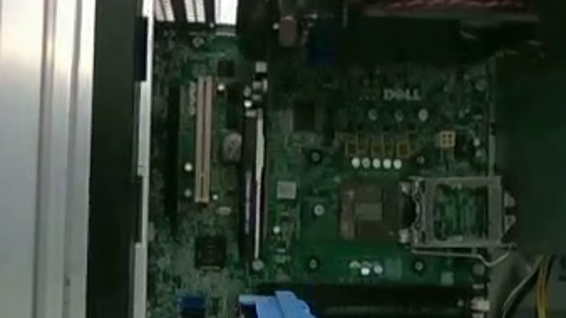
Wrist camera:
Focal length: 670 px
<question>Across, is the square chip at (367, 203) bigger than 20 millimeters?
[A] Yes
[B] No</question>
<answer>[A]</answer>
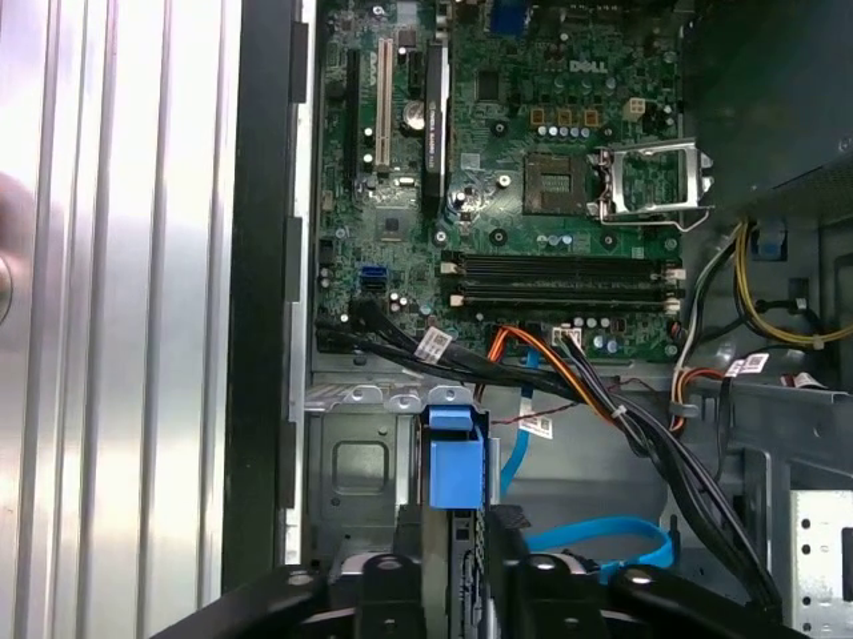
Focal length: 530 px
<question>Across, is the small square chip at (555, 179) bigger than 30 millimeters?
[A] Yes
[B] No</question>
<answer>[A]</answer>
